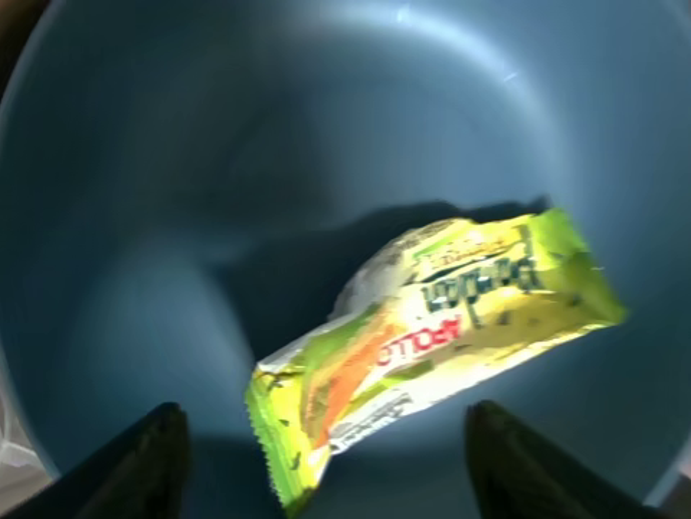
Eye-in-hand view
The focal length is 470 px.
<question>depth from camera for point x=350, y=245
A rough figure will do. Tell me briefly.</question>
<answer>Depth: 6 in.</answer>
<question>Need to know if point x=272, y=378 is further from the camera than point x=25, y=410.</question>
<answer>yes</answer>
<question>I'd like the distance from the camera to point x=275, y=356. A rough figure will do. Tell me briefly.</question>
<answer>Somewhere near 6 in.</answer>
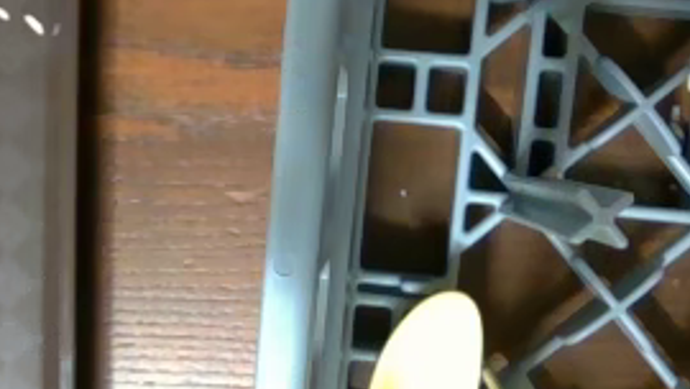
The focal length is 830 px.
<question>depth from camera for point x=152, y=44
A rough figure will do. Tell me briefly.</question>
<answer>Depth: 10 in.</answer>
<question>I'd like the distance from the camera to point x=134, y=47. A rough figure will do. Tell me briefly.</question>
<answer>Somewhere near 10 in.</answer>
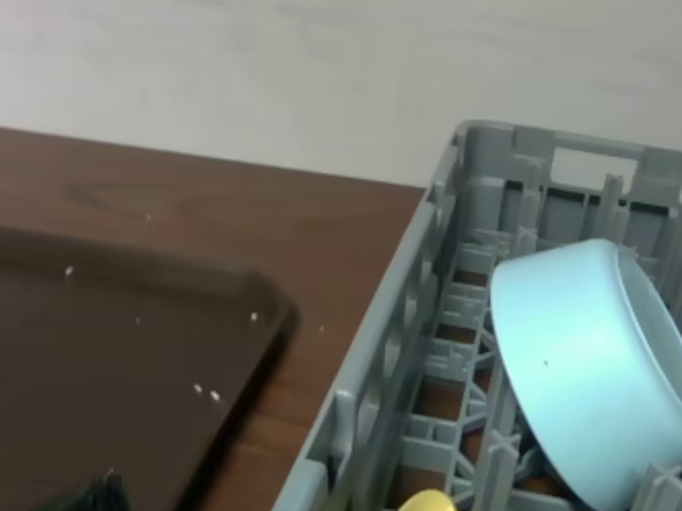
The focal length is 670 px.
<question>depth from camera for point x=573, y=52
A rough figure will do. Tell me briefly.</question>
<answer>Depth: 21 in.</answer>
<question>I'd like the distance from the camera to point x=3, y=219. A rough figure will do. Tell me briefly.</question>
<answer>Somewhere near 21 in.</answer>
